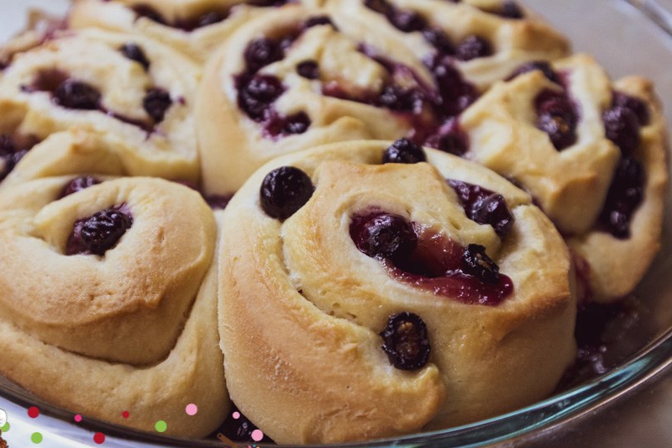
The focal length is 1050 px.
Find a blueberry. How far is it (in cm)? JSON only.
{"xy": [98, 231], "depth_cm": 25.9}
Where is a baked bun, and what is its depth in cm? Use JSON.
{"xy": [387, 292], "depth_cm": 23.8}
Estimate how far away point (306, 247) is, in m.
0.245
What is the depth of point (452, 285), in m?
0.241
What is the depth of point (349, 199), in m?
0.251
